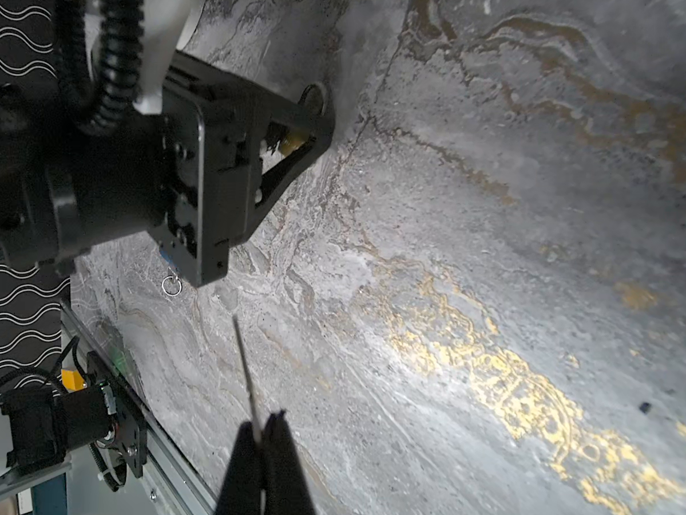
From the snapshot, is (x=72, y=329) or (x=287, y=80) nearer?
(x=287, y=80)

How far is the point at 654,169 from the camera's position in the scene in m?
0.135

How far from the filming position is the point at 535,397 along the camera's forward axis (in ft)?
0.539

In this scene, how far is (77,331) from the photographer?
58.2 centimetres

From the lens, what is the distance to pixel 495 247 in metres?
0.165

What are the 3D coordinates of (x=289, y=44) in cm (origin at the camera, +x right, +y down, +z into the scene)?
(-3.2, -11.8, 21.7)

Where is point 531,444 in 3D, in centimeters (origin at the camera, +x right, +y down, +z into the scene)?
(6.7, 6.4, 16.8)

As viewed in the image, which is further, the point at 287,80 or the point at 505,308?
the point at 287,80

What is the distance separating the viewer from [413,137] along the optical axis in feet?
0.587

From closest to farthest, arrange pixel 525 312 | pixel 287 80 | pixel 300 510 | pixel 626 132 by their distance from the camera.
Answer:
pixel 300 510 < pixel 626 132 < pixel 525 312 < pixel 287 80

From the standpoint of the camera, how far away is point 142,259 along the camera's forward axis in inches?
15.12

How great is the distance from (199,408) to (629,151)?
0.330 metres

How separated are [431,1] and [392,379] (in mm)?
162

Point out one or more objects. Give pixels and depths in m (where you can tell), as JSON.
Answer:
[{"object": "padlock", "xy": [291, 141]}, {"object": "key", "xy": [247, 373], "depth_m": 0.263}]

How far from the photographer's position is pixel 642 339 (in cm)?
14.3

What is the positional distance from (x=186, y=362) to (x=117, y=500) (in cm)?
31.8

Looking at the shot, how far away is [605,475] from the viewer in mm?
155

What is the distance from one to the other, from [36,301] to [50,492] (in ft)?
1.253
